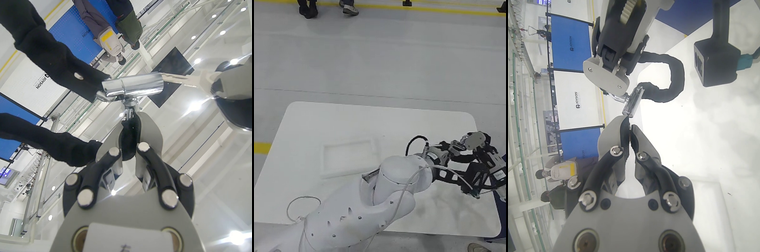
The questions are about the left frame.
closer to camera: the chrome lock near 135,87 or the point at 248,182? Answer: That would be the chrome lock near 135,87.
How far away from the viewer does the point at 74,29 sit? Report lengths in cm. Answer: 213 centimeters.
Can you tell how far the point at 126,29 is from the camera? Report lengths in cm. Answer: Somewhere near 192 centimeters.
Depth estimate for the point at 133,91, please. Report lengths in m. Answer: About 0.11 meters from the camera.
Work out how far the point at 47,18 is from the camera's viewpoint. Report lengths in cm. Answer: Around 193 centimeters.
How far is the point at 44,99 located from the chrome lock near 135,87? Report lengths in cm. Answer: Straight line: 319 centimeters.
